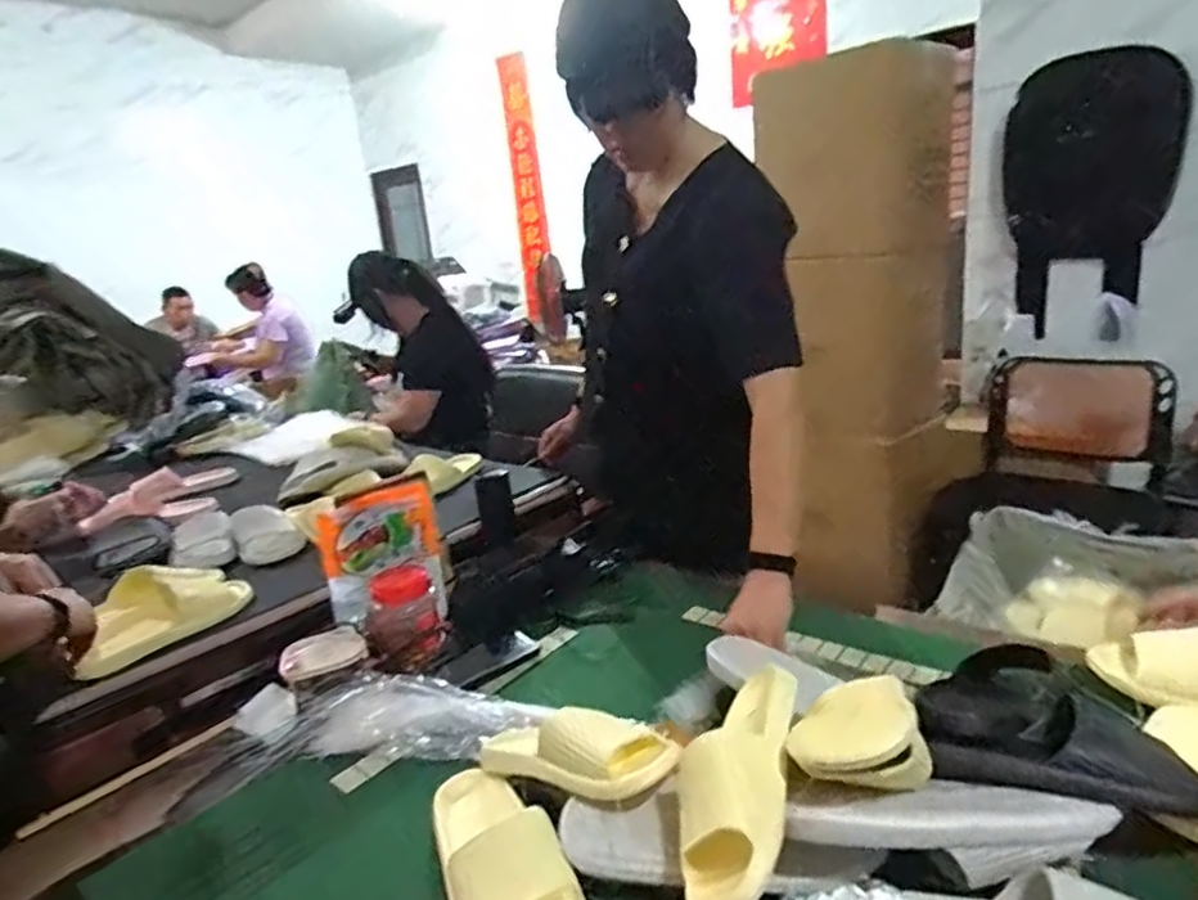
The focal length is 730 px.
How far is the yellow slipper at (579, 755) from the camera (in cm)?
74.9
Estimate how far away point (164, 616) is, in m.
1.002
